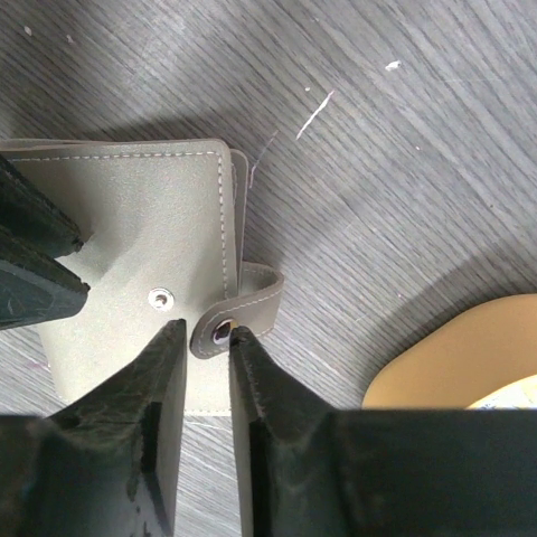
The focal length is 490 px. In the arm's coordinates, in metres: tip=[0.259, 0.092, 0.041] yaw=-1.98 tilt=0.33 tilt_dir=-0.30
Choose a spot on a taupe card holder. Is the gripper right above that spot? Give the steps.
Taupe card holder: at (153, 195)
Where the gripper would land: (206, 333)
Offset right in the image ≈ -0.016 m
Offset up in the image ≈ 0.039 m
Image right, in the arm's axes = (cos(yaw), sin(yaw)) = (cos(-1.98), sin(-1.98)) = (-0.398, -0.917)
Image up, in the arm's axes = (-sin(yaw), cos(yaw)) = (0.917, -0.398)
Move = offset right · image right + offset up · image up = -0.016 · (-0.398, -0.917) + 0.039 · (0.917, -0.398) = (0.042, -0.001) m
Target = tip + move = (0.259, 0.092) + (0.042, -0.001) = (0.301, 0.091) m
Distance to move = √(0.042² + (-0.001)²) = 0.042 m
Lined up (within 0.02 m)? 0.042 ≥ 0.02, so no
